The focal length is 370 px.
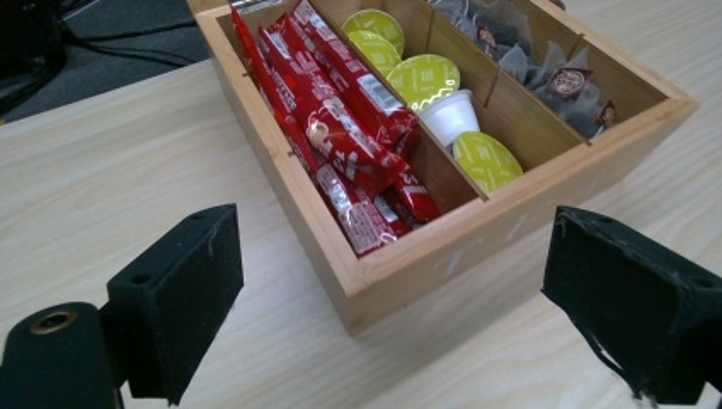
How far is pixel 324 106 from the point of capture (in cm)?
20.3

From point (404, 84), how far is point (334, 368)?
0.625 feet

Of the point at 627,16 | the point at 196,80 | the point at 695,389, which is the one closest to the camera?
the point at 695,389

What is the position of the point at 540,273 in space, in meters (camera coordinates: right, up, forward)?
(0.113, -0.043, 0.232)

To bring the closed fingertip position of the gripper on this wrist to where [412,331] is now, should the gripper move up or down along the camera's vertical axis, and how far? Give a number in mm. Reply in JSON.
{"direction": "down", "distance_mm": 66}

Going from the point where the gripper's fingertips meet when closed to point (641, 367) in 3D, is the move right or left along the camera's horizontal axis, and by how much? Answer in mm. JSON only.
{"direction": "right", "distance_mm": 43}

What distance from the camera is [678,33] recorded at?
35.9cm

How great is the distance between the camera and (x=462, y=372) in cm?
20.3

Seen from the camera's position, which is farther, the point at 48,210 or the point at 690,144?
the point at 690,144

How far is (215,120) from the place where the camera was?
0.997ft

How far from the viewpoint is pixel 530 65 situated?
0.256m

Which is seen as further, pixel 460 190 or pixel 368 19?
pixel 368 19

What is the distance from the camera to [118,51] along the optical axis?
4.365ft

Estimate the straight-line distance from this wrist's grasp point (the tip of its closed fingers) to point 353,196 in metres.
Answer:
0.086

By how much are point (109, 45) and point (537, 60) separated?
5.217ft

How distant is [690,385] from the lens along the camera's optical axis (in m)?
0.065

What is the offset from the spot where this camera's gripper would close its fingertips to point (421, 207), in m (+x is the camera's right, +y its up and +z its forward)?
(0.025, 0.006, 0.097)

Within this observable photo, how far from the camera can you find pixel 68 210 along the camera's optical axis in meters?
0.260

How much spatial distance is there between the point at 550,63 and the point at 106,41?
163.3 centimetres

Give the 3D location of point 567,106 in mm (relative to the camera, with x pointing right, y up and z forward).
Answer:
(126, 60, 224)

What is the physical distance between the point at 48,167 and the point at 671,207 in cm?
45.8

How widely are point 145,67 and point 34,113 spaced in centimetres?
36.4

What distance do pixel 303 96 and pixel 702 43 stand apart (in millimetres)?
396

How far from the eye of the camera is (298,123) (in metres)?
0.207

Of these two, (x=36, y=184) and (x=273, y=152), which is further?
(x=36, y=184)

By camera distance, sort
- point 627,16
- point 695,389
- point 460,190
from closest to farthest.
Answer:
point 695,389 → point 460,190 → point 627,16

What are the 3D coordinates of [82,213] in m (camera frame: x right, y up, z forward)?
(-0.196, -0.006, 0.258)
